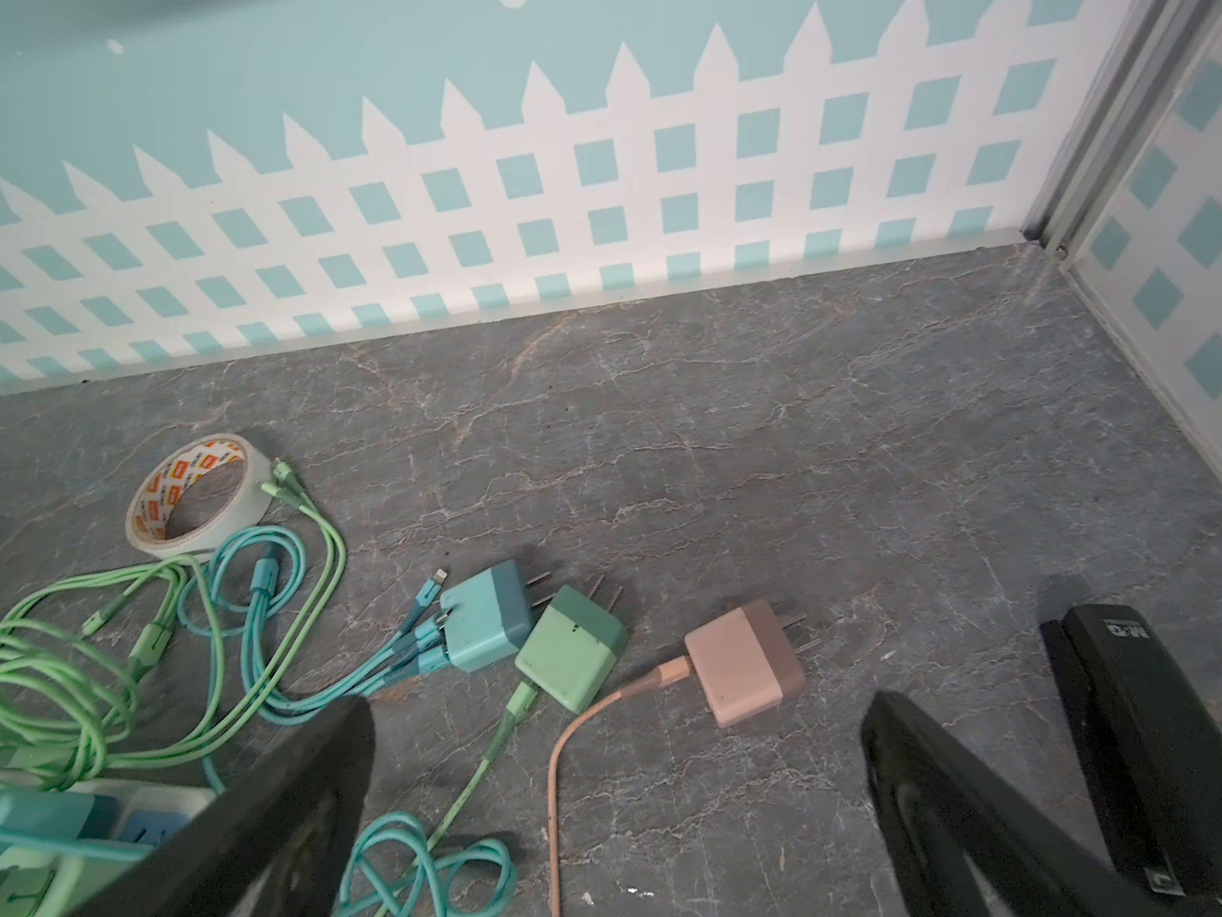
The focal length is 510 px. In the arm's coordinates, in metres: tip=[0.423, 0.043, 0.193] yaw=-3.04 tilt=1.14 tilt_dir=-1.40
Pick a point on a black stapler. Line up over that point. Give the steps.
Black stapler: pixel (1171, 753)
Where the gripper would land: (687, 822)
Gap right in the image ≈ 0.183 m
Gap up in the image ≈ 0.016 m
Image right, in the arm's axes = (cos(yaw), sin(yaw)) = (cos(-3.04), sin(-3.04)) = (-0.995, -0.101)
Image up, in the arm's axes = (-sin(yaw), cos(yaw)) = (0.101, -0.995)
Move = gap right · image right + gap up · image up = 0.183 · (-0.995, -0.101) + 0.016 · (0.101, -0.995) = (-0.180, -0.034) m
New position = tip + move = (0.423, 0.043) + (-0.180, -0.034) = (0.243, 0.009) m
Distance to move = √((-0.180)² + (-0.034)²) = 0.183 m
Already lined up (within 0.02 m)? 0.183 ≥ 0.02, so no
